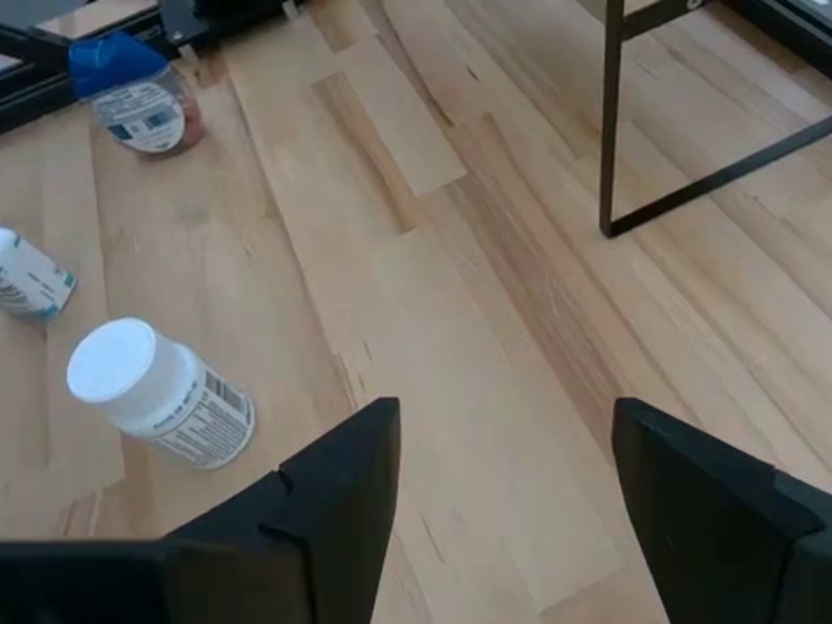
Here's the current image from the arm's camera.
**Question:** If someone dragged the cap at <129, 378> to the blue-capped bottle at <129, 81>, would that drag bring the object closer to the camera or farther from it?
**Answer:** farther

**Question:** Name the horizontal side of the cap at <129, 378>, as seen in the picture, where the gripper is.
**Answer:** right

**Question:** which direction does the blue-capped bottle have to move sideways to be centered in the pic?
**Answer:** right

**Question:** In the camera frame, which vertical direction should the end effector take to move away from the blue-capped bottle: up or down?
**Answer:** down

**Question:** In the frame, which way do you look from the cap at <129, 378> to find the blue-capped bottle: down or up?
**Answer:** up

